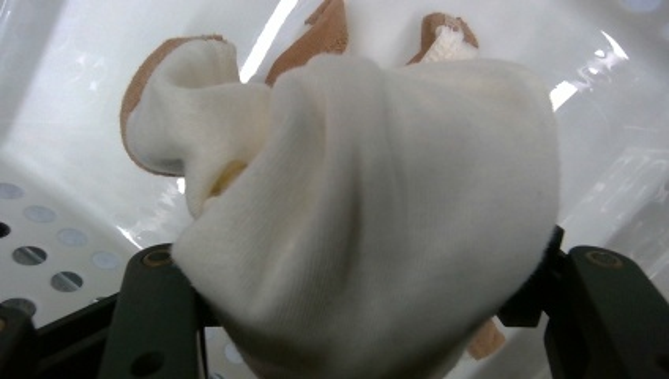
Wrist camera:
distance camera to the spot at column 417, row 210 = 6.6 centimeters
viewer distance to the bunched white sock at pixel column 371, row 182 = 6.3 centimeters
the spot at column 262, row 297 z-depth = 6.1 centimeters
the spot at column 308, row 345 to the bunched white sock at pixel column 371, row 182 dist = 3.3 centimeters
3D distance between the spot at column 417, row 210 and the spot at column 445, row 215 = 0.6 centimeters
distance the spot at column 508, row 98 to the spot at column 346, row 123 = 4.0 centimeters
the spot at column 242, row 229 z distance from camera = 6.0 centimeters
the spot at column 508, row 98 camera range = 7.6 centimeters
